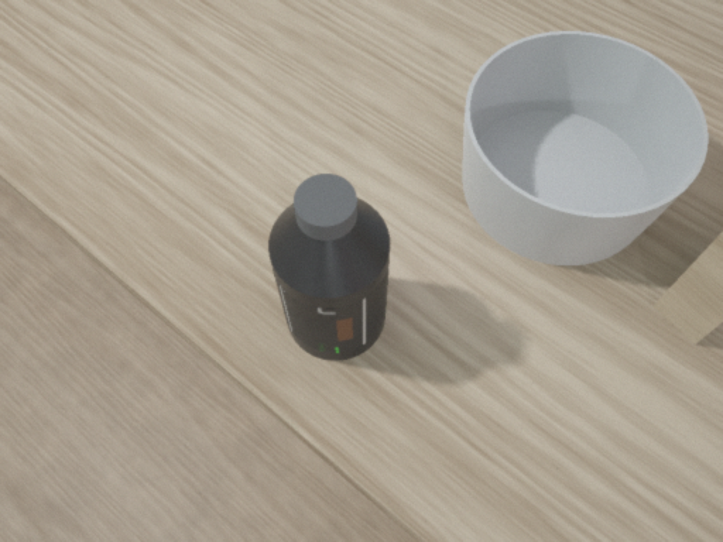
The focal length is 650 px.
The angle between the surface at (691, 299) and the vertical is 0 deg.
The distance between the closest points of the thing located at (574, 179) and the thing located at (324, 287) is 8.0cm.
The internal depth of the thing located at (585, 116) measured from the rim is 6.8cm.
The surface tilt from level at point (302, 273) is 54 deg.
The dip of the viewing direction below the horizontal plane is 62 deg.
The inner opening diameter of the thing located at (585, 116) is 14.3cm.
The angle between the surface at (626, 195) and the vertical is 90 deg.
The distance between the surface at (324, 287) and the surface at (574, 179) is 23.3cm.
